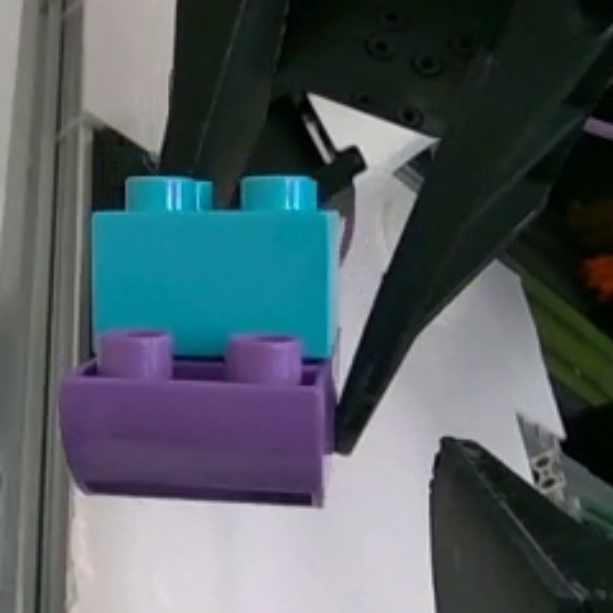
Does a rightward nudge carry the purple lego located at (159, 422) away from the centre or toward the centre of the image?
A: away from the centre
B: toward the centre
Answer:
B
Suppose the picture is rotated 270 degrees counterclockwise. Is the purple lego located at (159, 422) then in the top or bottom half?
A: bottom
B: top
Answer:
B
